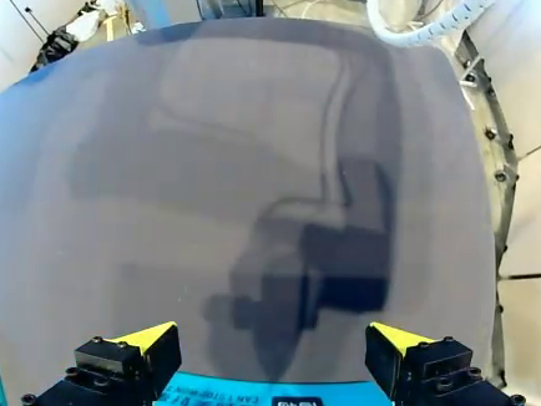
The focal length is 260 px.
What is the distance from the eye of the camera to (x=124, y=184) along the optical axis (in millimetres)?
356

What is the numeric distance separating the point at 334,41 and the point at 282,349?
0.527m

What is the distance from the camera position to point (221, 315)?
30.4cm

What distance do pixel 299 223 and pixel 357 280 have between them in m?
0.105

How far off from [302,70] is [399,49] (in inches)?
9.19

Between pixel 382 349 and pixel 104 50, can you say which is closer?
pixel 382 349

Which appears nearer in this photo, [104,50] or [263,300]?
[263,300]

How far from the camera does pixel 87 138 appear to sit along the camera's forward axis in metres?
0.383

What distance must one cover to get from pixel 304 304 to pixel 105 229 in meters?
0.304

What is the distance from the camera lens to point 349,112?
383 mm

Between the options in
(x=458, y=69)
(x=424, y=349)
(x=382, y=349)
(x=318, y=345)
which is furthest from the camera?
(x=458, y=69)

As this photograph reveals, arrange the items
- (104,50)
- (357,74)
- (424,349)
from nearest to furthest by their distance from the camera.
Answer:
(424,349)
(357,74)
(104,50)

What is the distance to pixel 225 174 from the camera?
1.167ft

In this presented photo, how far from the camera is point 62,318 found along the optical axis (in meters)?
0.298

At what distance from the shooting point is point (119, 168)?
1.193 ft

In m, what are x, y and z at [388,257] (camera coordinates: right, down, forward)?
(0.157, 0.070, 0.322)

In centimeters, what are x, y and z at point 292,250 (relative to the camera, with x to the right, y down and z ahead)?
(2.7, 6.0, 32.6)

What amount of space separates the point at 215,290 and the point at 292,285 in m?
0.097

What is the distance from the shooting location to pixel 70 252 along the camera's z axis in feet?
1.076

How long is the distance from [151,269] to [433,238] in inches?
15.68

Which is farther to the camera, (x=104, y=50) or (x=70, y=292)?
(x=104, y=50)

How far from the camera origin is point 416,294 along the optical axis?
30.6 cm

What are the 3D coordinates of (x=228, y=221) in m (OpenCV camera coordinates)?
(-0.054, 0.023, 0.338)
